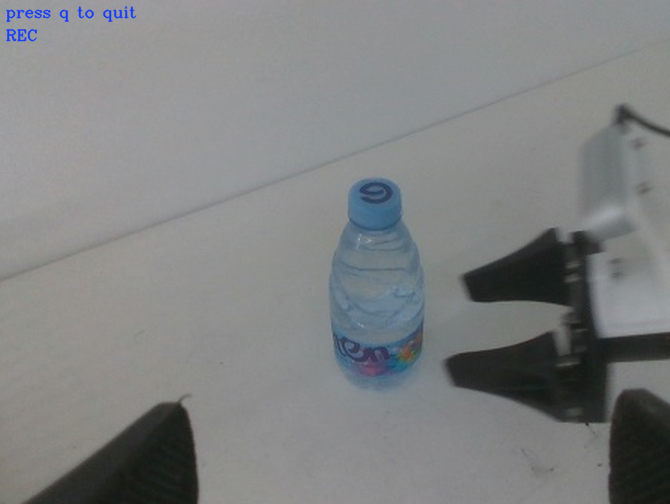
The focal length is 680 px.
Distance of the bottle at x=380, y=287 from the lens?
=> About 16.6 inches
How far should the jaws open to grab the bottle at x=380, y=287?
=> About 2.4 inches
